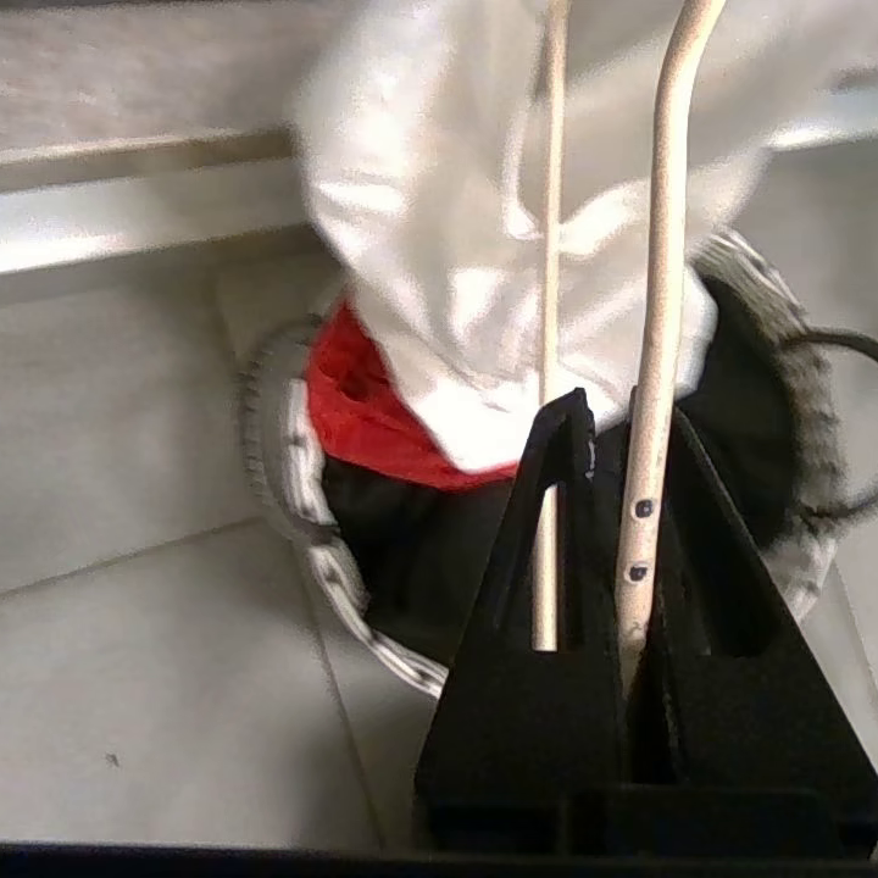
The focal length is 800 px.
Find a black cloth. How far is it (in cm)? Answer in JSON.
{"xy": [418, 532], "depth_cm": 48.8}
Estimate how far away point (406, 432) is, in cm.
47.7
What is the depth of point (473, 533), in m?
0.486
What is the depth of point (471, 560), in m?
0.478
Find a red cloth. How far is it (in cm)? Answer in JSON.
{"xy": [374, 437], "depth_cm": 47.8}
